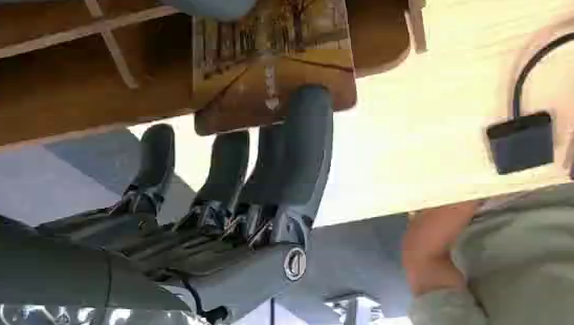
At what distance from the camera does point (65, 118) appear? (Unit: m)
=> Roughly 0.170 m from the viewpoint.
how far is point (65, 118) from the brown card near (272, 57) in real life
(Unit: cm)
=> They're about 8.3 cm apart.
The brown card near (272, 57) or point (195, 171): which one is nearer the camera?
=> It looks like the brown card near (272, 57) is nearer.
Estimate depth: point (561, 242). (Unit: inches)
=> Somewhere near 28.4 in.
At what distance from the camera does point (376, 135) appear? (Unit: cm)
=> Looks like 40.5 cm.
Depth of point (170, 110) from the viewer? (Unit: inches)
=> Point (170, 110) sits about 6.2 in away.
